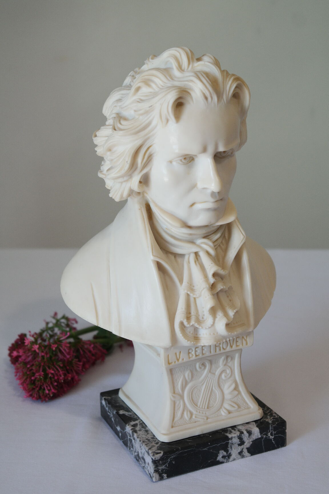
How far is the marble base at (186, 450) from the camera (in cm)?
72.7
